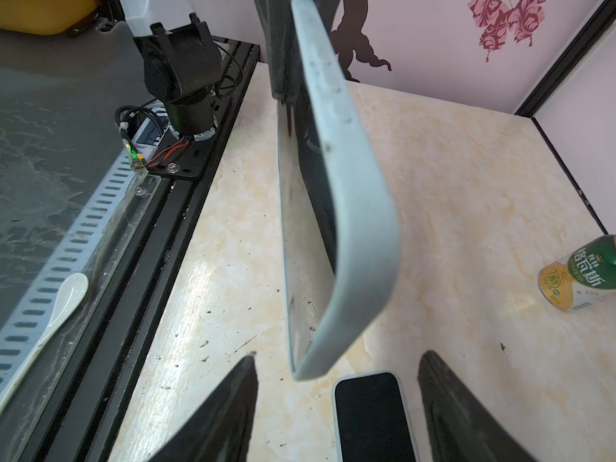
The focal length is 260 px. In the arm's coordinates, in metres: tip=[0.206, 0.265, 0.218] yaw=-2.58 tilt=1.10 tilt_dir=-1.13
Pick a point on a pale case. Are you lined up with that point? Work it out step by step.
Pale case: at (365, 231)
Going straight down, the gripper lands at: (288, 399)
Gap right in the image ≈ -0.011 m (measured in the arm's xy plane; from this camera angle, the point appears right of the landing spot)
Gap up in the image ≈ 0.008 m
Image right, in the arm's axes = (cos(yaw), sin(yaw)) = (cos(-2.58), sin(-2.58)) = (-0.846, -0.533)
Image up, in the arm's axes = (-sin(yaw), cos(yaw)) = (0.533, -0.846)
Move = gap right * image right + gap up * image up = -0.011 * (-0.846, -0.533) + 0.008 * (0.533, -0.846) = (0.014, -0.001) m
Goal = tip + move = (0.206, 0.265) + (0.014, -0.001) = (0.220, 0.264) m
Distance to move = sqrt(0.014^2 + (-0.001)^2) = 0.014 m
Lined up (within 0.02 m)? 0.014 < 0.02, so yes
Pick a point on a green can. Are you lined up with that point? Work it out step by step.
Green can: at (599, 272)
Going straight down, the gripper lands at: (288, 399)
Gap right in the image ≈ 0.354 m
Gap up in the image ≈ 0.116 m
Image right, in the arm's axes = (cos(yaw), sin(yaw)) = (cos(-2.58), sin(-2.58)) = (-0.846, -0.533)
Image up, in the arm's axes = (-sin(yaw), cos(yaw)) = (0.533, -0.846)
Move = gap right * image right + gap up * image up = 0.354 * (-0.846, -0.533) + 0.116 * (0.533, -0.846) = (-0.238, -0.287) m
Goal = tip + move = (0.206, 0.265) + (-0.238, -0.287) = (-0.032, -0.022) m
Distance to move = sqrt((-0.238)^2 + (-0.287)^2) = 0.373 m
Lined up (within 0.02 m)? 0.373 >= 0.02, so no
